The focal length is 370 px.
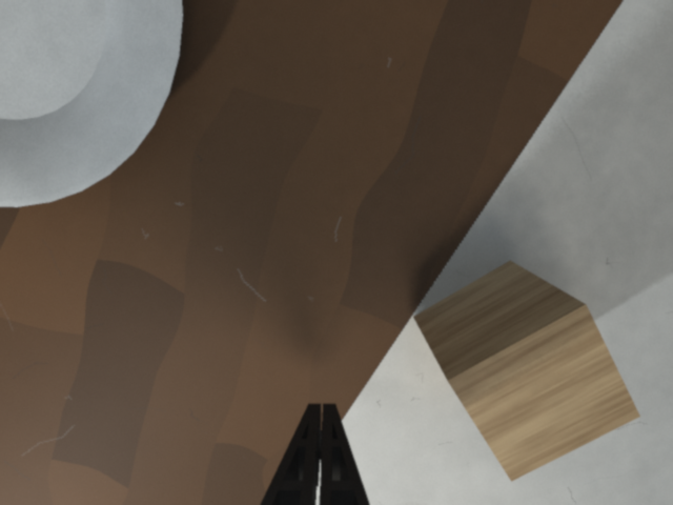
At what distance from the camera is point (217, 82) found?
0.487 ft

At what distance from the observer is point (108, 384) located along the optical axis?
0.597 feet

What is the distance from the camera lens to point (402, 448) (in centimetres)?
19.6

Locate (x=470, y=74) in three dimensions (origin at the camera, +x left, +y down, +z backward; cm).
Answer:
(-5.4, -7.2, -15.0)

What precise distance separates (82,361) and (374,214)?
6.14 inches

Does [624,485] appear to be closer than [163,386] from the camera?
No

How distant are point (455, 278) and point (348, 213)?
0.059 meters

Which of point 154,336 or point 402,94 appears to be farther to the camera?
point 154,336

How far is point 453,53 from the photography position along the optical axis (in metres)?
0.148

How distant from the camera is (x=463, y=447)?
0.197 m

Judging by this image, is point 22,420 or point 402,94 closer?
point 402,94

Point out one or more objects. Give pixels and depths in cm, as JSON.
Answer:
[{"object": "cube", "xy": [527, 367], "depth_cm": 12.7}]

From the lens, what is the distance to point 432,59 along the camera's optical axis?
149 millimetres

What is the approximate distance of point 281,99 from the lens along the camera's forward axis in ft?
0.495

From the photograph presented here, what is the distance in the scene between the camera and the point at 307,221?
0.164m

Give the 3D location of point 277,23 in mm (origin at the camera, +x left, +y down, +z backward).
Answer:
(23, -89, -144)

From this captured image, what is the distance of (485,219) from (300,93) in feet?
0.316

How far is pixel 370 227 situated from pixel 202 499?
0.173m
